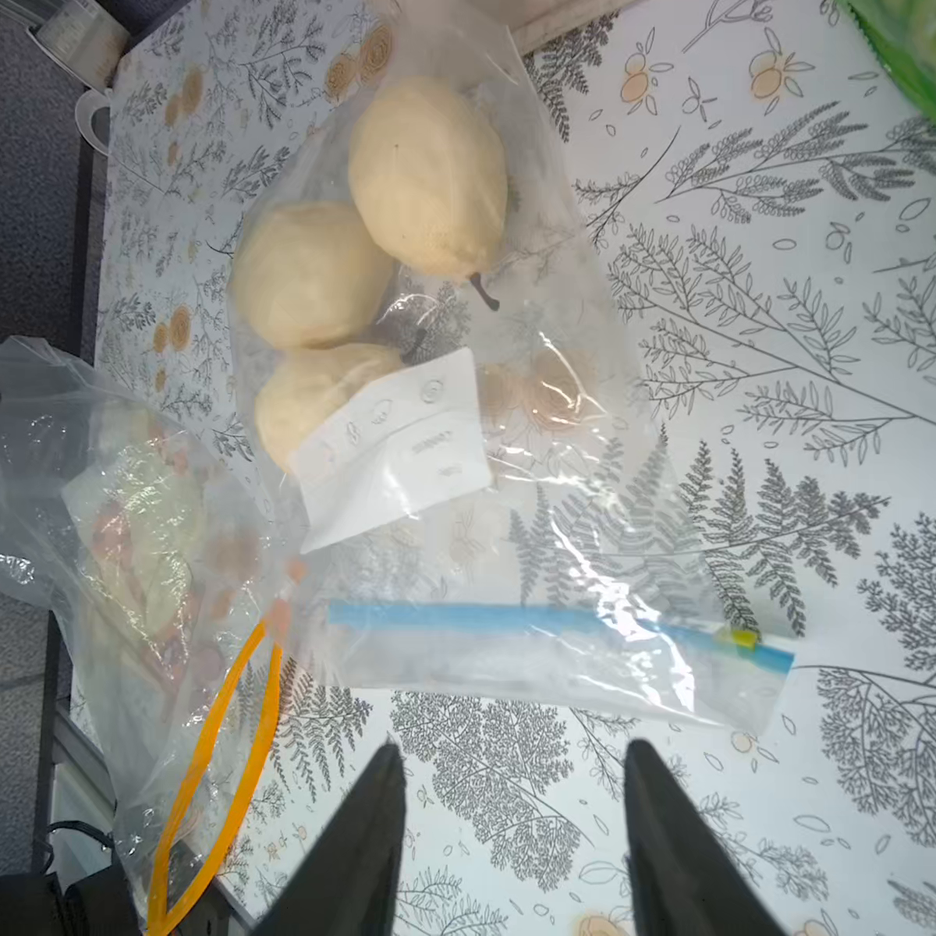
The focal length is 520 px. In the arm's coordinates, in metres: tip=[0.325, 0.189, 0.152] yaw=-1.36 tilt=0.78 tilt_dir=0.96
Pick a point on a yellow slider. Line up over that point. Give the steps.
Yellow slider: pixel (742, 640)
Going straight down, the gripper lands at: (705, 631)
Gap right in the image ≈ 0.014 m
Gap up in the image ≈ -0.002 m
Image right, in the arm's axes = (cos(yaw), sin(yaw)) = (cos(-1.36), sin(-1.36)) = (0.209, -0.978)
Image up, in the arm's axes = (-sin(yaw), cos(yaw)) = (0.978, 0.209)
Move = gap right · image right + gap up · image up = 0.014 · (0.209, -0.978) + (-0.002) · (0.978, 0.209) = (0.001, -0.014) m
Goal = tip + move = (0.325, 0.189) + (0.001, -0.014) = (0.326, 0.175) m
Length of the move = √(0.001² + (-0.014)²) = 0.014 m
Lined up before moving (within 0.02 m)? 0.014 < 0.02, so yes
